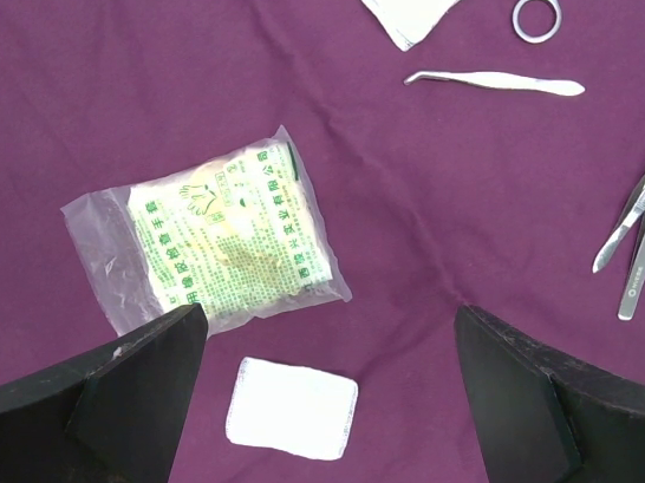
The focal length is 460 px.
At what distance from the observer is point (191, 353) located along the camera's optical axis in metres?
0.140

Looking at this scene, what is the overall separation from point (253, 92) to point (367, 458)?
21.4cm

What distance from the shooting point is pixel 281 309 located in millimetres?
246

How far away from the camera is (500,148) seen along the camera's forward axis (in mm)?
254

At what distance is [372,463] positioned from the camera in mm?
263

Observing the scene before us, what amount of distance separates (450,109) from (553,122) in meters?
0.060

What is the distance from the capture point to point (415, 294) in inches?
10.14

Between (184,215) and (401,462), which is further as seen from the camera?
(401,462)

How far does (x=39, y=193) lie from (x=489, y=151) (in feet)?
0.792

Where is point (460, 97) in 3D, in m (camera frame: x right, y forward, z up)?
(0.075, 0.252, 0.079)

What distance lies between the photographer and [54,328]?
25.2 cm

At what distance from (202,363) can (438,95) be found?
196 mm

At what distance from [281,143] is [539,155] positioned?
144mm

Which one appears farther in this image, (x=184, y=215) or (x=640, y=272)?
(x=640, y=272)

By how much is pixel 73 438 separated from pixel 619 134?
292 mm

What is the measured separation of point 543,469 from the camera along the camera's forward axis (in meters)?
0.082

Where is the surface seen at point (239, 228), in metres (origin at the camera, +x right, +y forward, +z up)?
(-0.041, 0.231, 0.006)

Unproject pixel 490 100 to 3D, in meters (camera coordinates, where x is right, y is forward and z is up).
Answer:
(0.093, 0.252, 0.077)

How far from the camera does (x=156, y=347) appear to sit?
0.115 metres

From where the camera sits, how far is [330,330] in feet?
0.843
